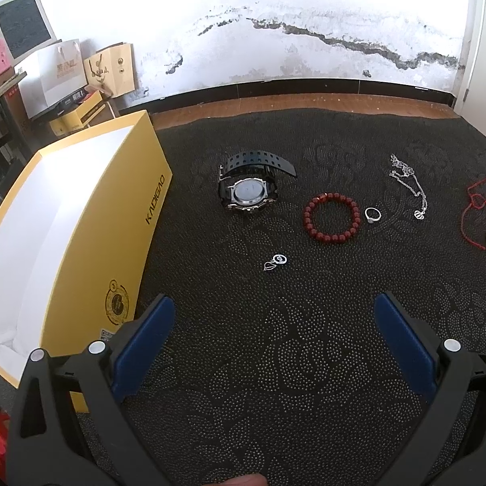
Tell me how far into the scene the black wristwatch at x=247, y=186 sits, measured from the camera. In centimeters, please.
About 28.0 centimeters from the camera.
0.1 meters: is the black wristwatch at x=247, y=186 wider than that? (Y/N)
N
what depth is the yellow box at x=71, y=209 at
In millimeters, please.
About 299 millimeters.
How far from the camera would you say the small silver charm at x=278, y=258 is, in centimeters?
About 23.6 centimeters.
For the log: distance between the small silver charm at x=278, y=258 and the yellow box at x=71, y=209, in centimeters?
The distance is about 34.0 centimeters.
